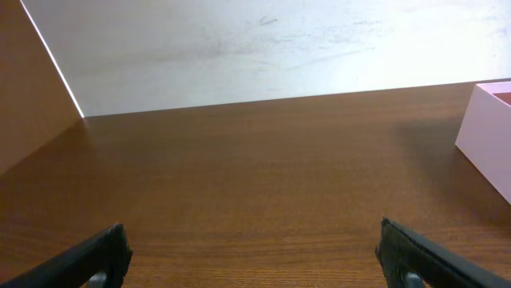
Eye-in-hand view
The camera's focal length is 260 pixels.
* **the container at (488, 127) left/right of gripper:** right
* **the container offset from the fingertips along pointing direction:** 22 centimetres
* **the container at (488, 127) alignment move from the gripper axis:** right by 28 centimetres / down by 4 centimetres
